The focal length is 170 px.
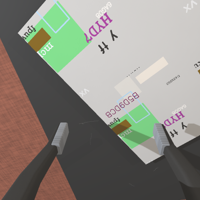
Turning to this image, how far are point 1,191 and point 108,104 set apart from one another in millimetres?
235

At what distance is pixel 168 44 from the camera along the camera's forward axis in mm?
146

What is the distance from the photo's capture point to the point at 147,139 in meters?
0.192

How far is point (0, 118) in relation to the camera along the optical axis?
214 mm

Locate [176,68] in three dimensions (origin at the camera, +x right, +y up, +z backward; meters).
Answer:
(0.073, 0.030, -0.154)

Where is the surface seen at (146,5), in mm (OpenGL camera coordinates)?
(38, 78, -136)

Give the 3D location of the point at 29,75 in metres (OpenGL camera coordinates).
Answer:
(-0.075, 0.026, -0.185)

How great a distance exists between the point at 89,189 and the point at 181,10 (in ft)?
0.832

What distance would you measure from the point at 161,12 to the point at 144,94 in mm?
75

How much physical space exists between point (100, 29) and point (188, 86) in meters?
0.100

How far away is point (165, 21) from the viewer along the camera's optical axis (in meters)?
0.139

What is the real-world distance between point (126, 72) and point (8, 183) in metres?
0.247

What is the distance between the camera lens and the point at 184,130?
18.1 centimetres

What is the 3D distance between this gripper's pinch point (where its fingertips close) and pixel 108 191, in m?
0.143

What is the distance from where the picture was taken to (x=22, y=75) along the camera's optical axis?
0.186 metres

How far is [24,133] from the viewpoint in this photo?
220 millimetres

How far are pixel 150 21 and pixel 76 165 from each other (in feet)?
0.648

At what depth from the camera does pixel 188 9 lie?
5.24 inches

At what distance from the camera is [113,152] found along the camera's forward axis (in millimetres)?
217
